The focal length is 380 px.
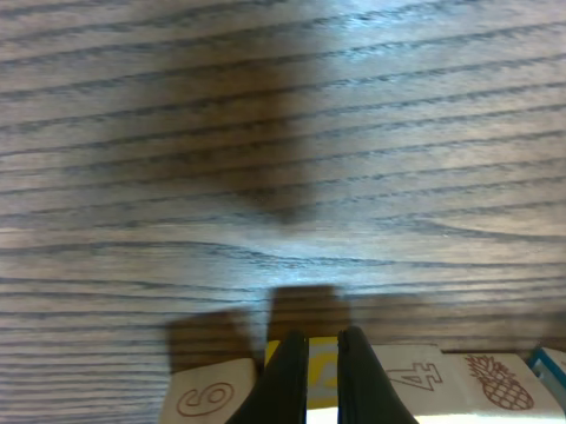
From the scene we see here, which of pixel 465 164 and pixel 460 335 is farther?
pixel 460 335

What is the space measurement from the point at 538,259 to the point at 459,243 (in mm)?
30

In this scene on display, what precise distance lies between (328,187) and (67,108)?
7.2cm

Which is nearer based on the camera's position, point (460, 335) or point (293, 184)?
point (293, 184)

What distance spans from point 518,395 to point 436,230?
0.059m

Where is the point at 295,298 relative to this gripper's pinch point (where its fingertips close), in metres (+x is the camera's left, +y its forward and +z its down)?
(0.004, 0.031, -0.006)

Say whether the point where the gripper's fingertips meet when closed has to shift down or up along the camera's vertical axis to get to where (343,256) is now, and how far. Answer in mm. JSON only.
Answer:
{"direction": "up", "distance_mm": 20}

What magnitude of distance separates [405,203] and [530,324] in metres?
0.070

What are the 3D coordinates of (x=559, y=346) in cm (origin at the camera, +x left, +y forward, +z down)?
(-10.4, 13.5, 5.1)

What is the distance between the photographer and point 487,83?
101mm

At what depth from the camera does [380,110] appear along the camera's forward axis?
0.104 meters

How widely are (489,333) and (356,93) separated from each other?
3.88 inches

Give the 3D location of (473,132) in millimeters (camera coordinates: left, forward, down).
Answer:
(-55, 106, -23)

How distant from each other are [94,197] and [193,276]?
0.119 ft

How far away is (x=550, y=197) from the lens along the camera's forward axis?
0.371 feet

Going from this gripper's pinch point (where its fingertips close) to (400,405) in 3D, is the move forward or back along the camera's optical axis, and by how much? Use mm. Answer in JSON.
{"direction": "back", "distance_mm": 36}

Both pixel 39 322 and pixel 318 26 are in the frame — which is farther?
pixel 39 322

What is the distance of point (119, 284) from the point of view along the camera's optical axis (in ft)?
0.404

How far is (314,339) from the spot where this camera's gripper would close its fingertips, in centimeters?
3.7

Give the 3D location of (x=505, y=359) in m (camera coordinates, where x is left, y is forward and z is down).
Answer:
(-0.080, 0.130, 0.053)

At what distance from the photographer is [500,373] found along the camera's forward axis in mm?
124

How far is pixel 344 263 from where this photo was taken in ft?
0.396

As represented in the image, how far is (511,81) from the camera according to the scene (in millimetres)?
101

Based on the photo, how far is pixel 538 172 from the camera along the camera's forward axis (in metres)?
0.110

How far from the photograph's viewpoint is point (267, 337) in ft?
0.430
